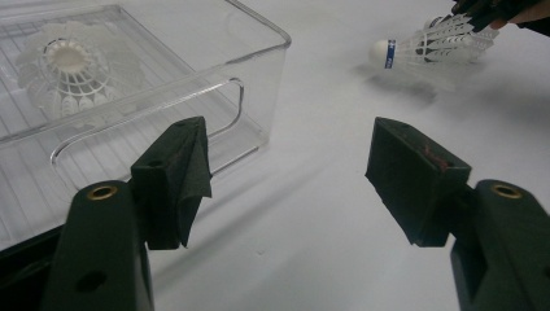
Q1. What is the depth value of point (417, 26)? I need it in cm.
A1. 40.7 cm

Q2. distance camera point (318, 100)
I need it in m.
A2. 0.250 m

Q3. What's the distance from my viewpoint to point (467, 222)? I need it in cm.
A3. 7.2 cm

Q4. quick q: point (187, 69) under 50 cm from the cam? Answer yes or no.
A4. yes

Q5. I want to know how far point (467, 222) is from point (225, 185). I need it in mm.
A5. 131 mm

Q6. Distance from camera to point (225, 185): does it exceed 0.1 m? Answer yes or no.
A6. yes

